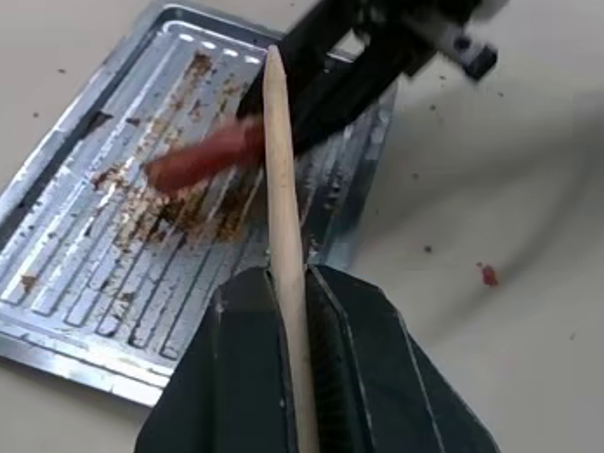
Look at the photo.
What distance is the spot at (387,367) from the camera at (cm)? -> 7 centimetres
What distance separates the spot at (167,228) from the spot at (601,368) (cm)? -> 18 centimetres
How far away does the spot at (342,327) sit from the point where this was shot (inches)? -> 3 inches
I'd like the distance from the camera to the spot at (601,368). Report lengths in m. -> 0.27 metres
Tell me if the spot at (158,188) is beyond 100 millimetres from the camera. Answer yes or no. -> yes
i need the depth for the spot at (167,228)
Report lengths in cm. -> 28 centimetres
